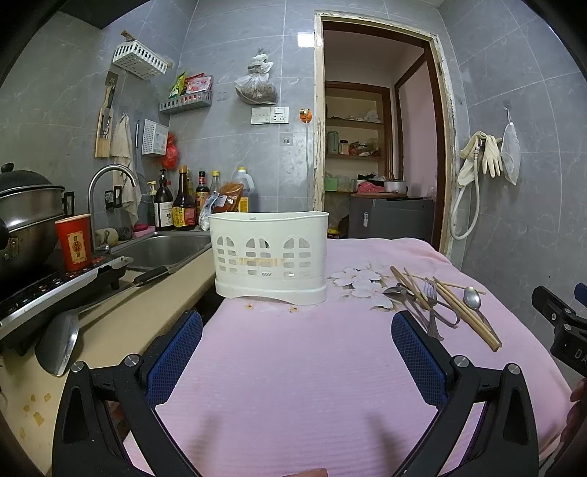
Which is at a greater distance from the camera, point (354, 176) or point (473, 266)? Reply in plain English.
Answer:
I think point (354, 176).
Which is at a greater distance from the camera, point (330, 186) or point (241, 251)? Reply in plain English.
Answer:
I think point (330, 186).
Which is at a greater distance from the camera, point (428, 169) or point (327, 177)? Reply in plain English.
Answer:
I think point (327, 177).
Can you tell if point (243, 349) is more than 10 centimeters away from the camera?
Answer:
Yes
